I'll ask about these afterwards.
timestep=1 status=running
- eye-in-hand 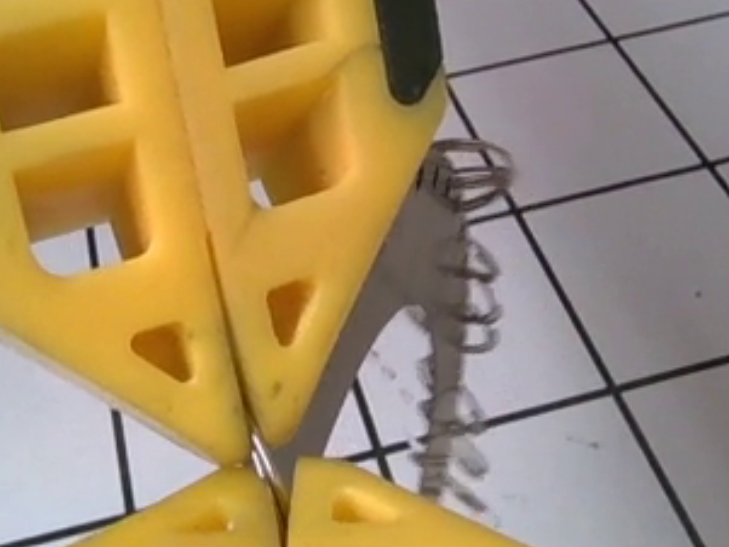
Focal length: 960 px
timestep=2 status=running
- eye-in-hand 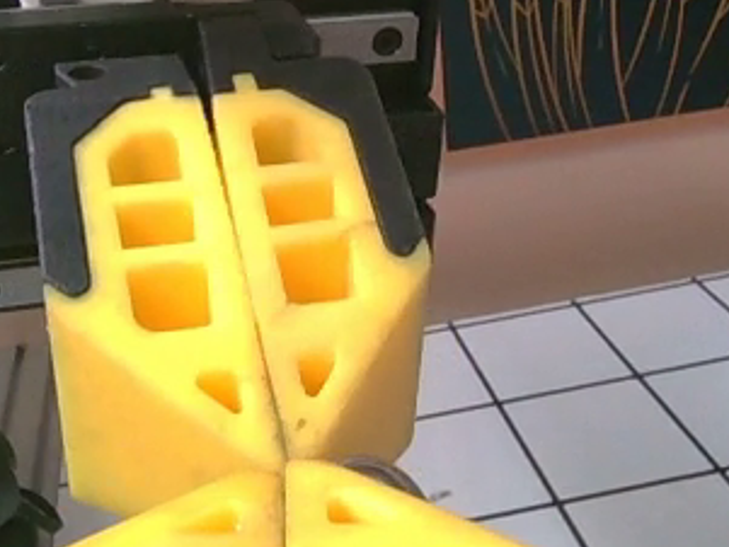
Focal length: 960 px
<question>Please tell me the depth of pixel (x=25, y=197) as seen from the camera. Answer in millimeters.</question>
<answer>164 millimetres.</answer>
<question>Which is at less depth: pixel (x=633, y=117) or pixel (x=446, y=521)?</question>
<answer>Pixel (x=446, y=521).</answer>
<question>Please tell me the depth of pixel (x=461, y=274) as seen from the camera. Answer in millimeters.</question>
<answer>833 millimetres.</answer>
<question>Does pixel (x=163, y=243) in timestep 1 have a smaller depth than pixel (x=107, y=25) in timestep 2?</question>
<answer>Yes.</answer>
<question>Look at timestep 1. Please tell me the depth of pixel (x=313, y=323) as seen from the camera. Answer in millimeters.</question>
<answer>88 millimetres.</answer>
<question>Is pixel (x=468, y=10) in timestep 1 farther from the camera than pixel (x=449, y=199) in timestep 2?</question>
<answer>No.</answer>
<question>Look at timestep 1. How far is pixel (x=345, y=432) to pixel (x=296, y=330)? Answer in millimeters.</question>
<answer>315 millimetres.</answer>
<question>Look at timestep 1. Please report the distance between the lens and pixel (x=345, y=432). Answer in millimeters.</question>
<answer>397 millimetres.</answer>
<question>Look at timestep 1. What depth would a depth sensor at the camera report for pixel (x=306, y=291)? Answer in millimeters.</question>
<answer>88 millimetres.</answer>
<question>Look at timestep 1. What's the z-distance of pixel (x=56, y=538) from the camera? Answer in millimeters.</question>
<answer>369 millimetres.</answer>
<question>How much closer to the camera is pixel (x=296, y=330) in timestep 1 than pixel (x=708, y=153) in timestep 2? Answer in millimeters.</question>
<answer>750 millimetres.</answer>
